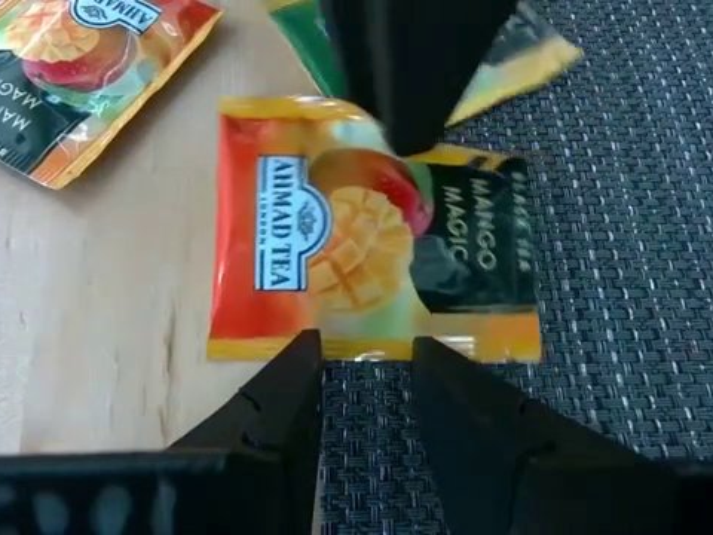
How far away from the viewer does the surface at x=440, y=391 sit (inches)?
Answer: 3.4 in
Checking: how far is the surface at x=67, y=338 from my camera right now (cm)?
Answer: 10.0 cm
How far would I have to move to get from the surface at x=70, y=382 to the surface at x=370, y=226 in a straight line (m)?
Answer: 0.072 m
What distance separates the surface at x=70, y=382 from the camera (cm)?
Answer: 9.7 cm
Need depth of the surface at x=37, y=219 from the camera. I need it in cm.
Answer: 10.9 cm
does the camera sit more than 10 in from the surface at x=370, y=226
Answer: nope
